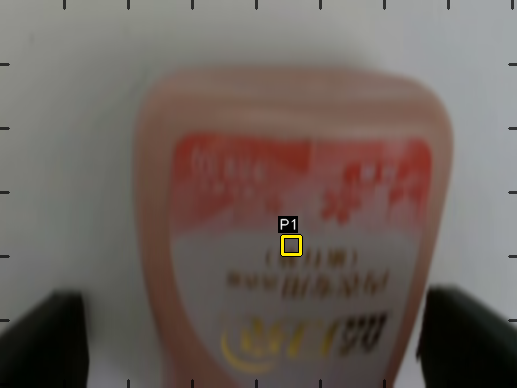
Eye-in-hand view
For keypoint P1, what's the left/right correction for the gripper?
0.5 centimeters right

